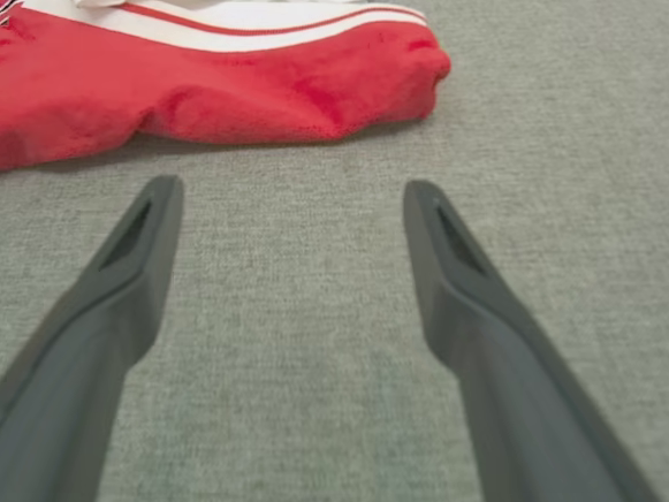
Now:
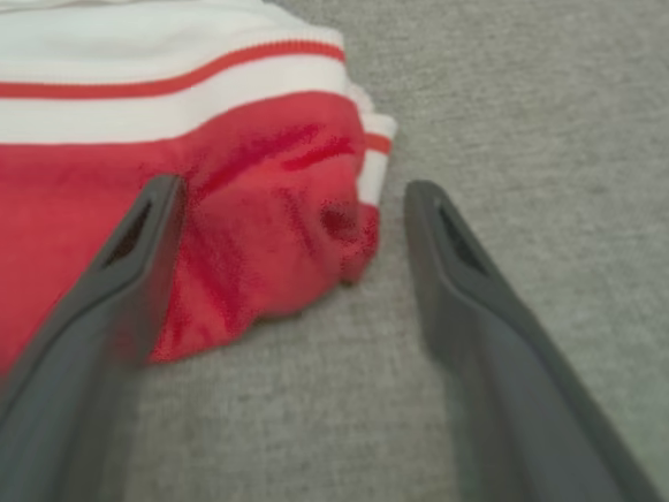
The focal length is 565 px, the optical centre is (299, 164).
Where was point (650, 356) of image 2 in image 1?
[563, 161]
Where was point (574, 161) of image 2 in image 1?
[539, 88]
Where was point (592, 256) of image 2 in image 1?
[541, 124]
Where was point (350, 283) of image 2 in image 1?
[417, 127]
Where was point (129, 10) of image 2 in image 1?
[304, 5]
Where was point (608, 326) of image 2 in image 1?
[544, 149]
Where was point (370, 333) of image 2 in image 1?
[426, 145]
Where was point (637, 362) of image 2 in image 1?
[556, 162]
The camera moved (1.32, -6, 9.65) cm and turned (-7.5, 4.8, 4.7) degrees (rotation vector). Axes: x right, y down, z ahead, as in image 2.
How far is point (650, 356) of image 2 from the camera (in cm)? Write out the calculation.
Same point in image 1: (563, 161)
Lens distortion: small
With the camera's turn undone = (563, 161) rotated by (7.5, -4.8, -4.7) degrees = (506, 69)
Disparity in y = 69 - 356 = -287 px
Pixels from centre = 69 - 164 = -95 px
Depth = (focal length * move down - pixels from centre * move ahead) / disparity = (565 * (-6) - (-95) * 9.65) / (-287) = (-3390 - (-916.75)) / (-287) = -2473.25 / (-287) = 8.6 cm
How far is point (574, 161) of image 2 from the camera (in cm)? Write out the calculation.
Same point in image 1: (539, 88)
Lens distortion: small
With the camera's turn undone = (539, 88) rotated by (7.5, -4.8, -4.7) degrees = (481, -3)
Disparity in y = -3 - 161 = -164 px
Pixels from centre = -3 - 164 = -167 px
Depth = (focal length * move down - pixels from centre * move ahead) / disparity = (565 * (-6) - (-167) * 9.65) / (-164) = (-3390 - (-1611.55)) / (-164) = -1778.45 / (-164) = 10.8 cm
